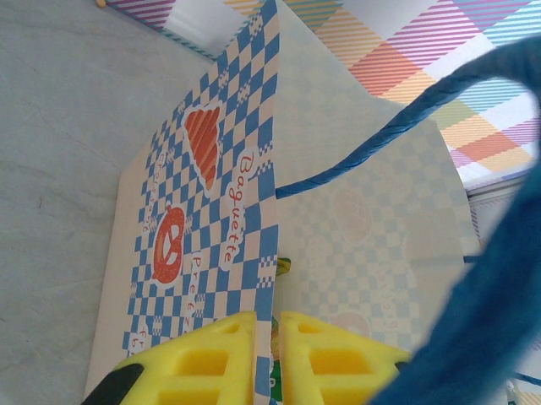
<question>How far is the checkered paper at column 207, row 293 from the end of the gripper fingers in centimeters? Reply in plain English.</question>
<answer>Distance from the fingertips to the checkered paper at column 207, row 293: 6.9 centimetres.</answer>
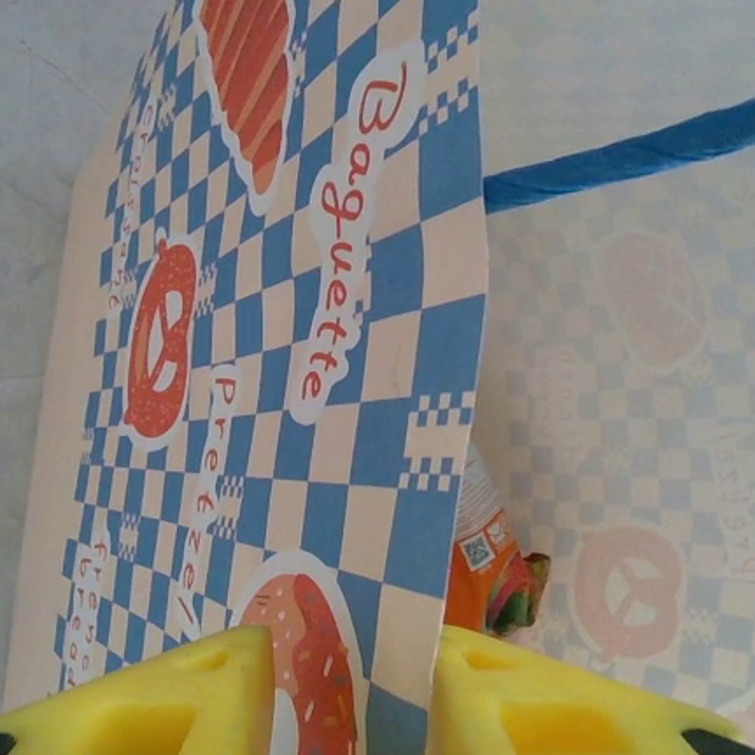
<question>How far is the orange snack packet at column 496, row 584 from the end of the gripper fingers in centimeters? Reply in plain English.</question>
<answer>Distance from the fingertips to the orange snack packet at column 496, row 584: 19.1 centimetres.</answer>
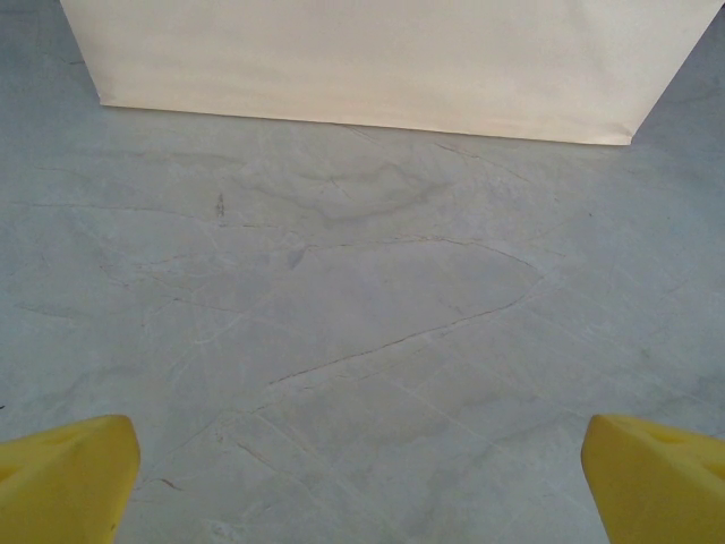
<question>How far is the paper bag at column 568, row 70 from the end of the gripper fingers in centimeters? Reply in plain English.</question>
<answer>Distance from the fingertips to the paper bag at column 568, row 70: 19.9 centimetres.</answer>
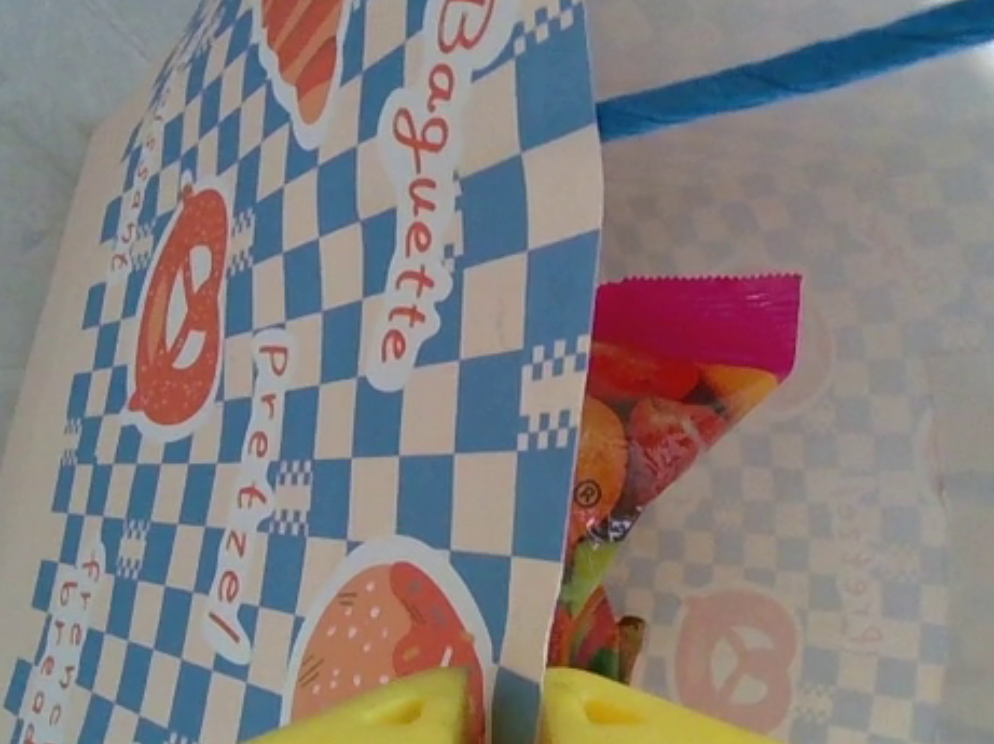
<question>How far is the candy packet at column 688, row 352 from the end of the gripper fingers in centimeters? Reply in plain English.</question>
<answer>Distance from the fingertips to the candy packet at column 688, row 352: 14.5 centimetres.</answer>
